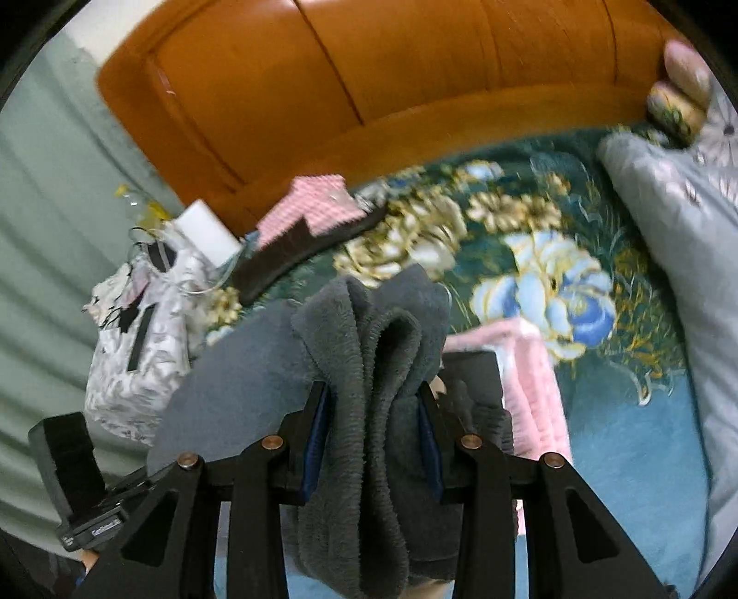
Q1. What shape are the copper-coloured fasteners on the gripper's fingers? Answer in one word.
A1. Round

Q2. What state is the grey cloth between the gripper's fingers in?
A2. Bunched up and pinched

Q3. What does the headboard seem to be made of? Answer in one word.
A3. Wood

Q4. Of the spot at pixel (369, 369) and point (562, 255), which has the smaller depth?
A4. The spot at pixel (369, 369).

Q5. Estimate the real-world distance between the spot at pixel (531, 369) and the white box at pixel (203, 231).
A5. 628mm.

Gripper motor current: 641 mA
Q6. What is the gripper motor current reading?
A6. The gripper motor current is 641 mA.

